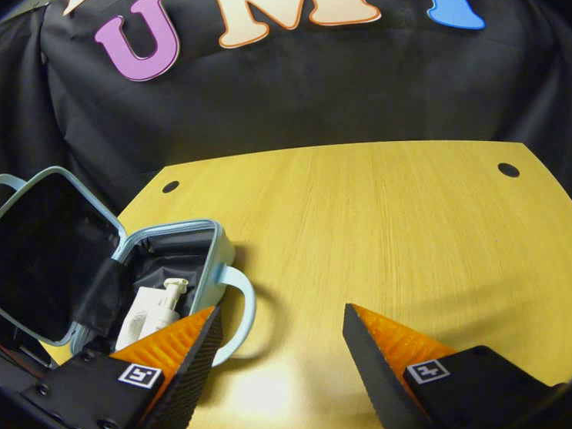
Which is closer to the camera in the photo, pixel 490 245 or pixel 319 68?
pixel 490 245

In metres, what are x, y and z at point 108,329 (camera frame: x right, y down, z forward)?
(-0.287, 0.212, 0.282)

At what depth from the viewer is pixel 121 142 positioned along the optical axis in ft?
2.35

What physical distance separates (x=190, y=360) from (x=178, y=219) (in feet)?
1.68

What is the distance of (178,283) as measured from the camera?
33.5 centimetres

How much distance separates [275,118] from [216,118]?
0.554 feet

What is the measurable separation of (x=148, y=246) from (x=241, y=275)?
233 mm

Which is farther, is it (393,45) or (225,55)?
(225,55)

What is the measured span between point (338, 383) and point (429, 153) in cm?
54.7

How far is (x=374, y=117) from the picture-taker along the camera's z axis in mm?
549

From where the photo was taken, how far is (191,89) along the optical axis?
0.56 metres

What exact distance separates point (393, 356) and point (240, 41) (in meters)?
0.66

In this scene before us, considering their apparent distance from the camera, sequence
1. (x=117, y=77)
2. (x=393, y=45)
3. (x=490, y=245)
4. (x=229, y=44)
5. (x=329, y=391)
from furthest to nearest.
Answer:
(x=117, y=77), (x=229, y=44), (x=393, y=45), (x=490, y=245), (x=329, y=391)

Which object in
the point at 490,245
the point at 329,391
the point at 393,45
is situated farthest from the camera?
the point at 393,45

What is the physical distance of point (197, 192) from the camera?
1.999ft

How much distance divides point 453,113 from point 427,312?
0.55 m

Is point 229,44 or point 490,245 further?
point 229,44

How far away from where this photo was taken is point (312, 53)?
0.45 meters

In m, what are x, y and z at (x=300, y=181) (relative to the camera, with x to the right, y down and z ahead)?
(0.032, -0.082, 0.533)

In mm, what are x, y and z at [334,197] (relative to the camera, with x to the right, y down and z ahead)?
(93, -37, 466)

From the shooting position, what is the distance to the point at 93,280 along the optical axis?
12.11 inches

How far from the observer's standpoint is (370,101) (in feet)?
1.70

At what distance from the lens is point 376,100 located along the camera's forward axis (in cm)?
51.4
